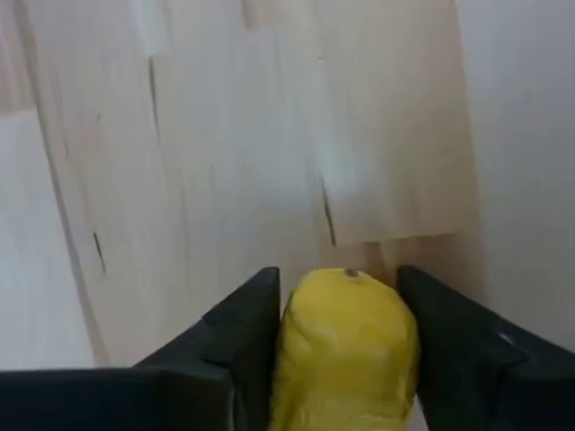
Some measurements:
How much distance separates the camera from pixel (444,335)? 7.5 cm
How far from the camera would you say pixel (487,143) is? 9.7 cm
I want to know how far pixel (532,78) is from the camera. 9.2 cm
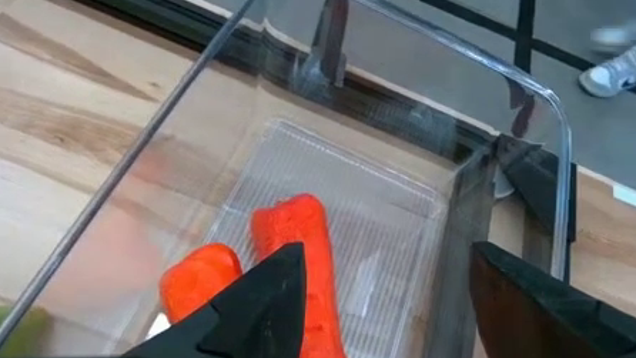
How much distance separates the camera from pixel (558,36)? 178.9 cm
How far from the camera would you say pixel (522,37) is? 173.0 cm
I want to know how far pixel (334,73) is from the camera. 28.5 cm
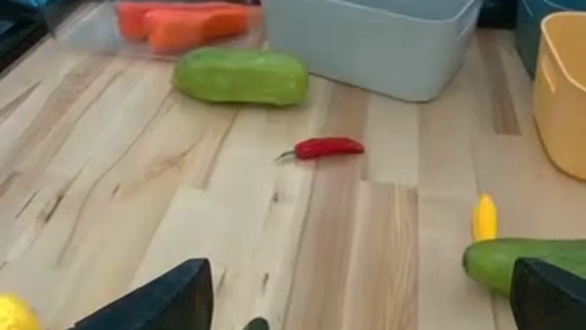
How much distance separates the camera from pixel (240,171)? 41.4 cm
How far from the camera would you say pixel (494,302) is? 31.3 cm
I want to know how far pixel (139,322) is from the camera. 7.6 cm
